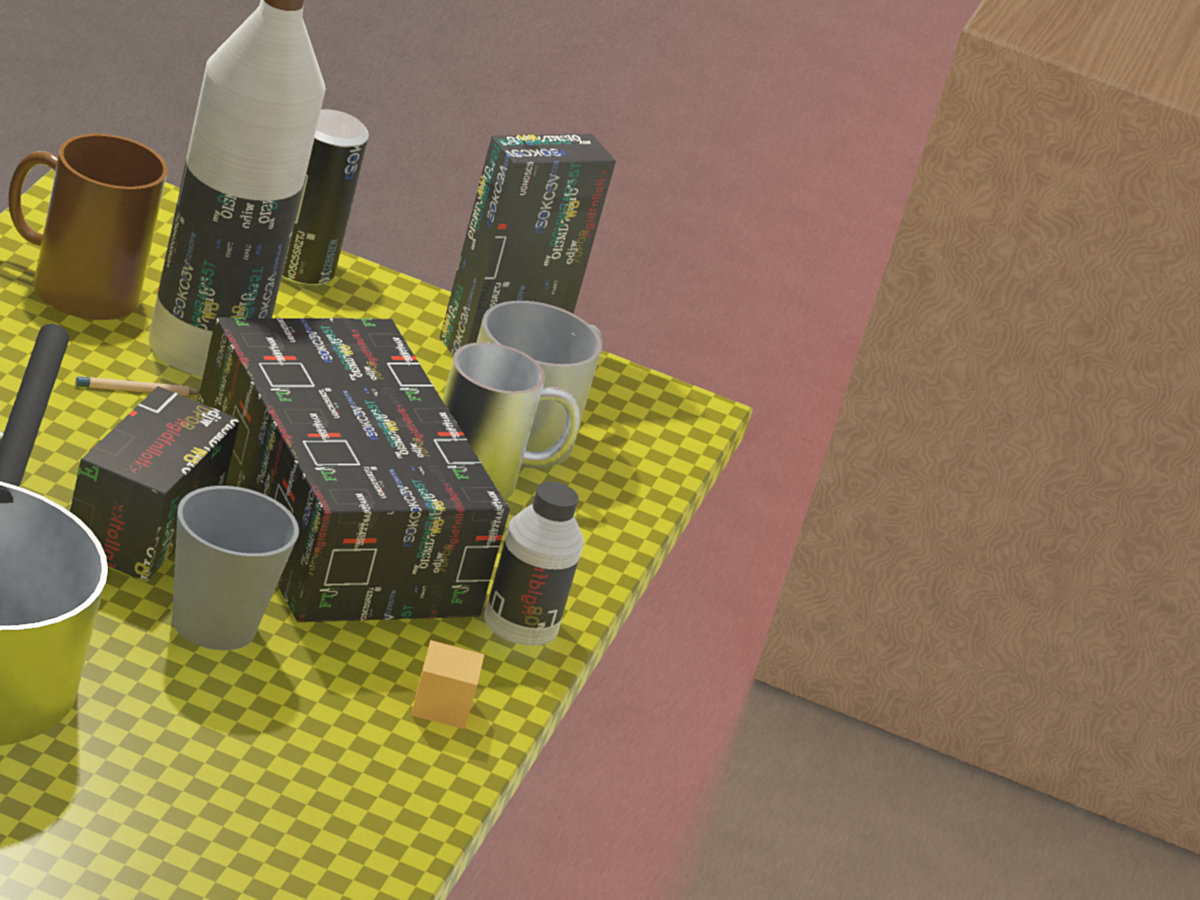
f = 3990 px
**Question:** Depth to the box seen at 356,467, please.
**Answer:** approximately 2.74 m

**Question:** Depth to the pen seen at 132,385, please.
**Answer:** approximately 2.93 m

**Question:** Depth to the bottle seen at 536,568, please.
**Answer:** approximately 2.75 m

